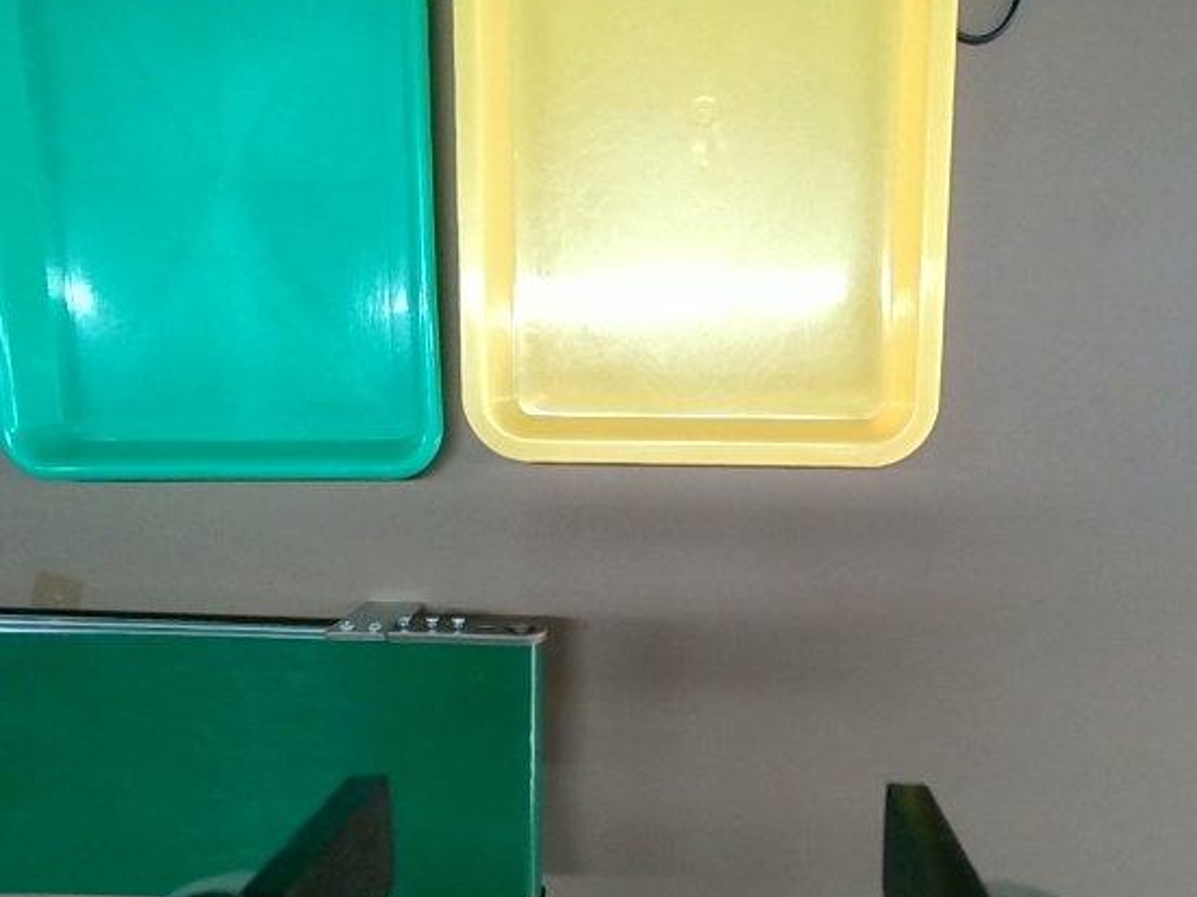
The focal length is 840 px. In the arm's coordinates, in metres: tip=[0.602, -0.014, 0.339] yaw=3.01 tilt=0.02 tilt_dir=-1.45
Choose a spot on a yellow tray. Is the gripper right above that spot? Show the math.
Yellow tray: pixel (707, 155)
Spot straight below the gripper: (680, 541)
Offset right in the picture: about 0.018 m
Offset up in the picture: about 0.221 m
Picture right, in the arm's axes = (cos(yaw), sin(yaw)) = (cos(3.01), sin(3.01)) = (-0.991, 0.131)
Picture up, in the arm's axes = (-sin(yaw), cos(yaw)) = (-0.131, -0.991)
Move = offset right * picture right + offset up * picture up = 0.018 * (-0.991, 0.131) + 0.221 * (-0.131, -0.991) = (-0.047, -0.217) m
New position = tip + move = (0.602, -0.014) + (-0.047, -0.217) = (0.555, -0.231) m
Distance to move = sqrt((-0.047)^2 + (-0.217)^2) = 0.222 m
Lined up (within 0.02 m)? 0.222 >= 0.02, so no
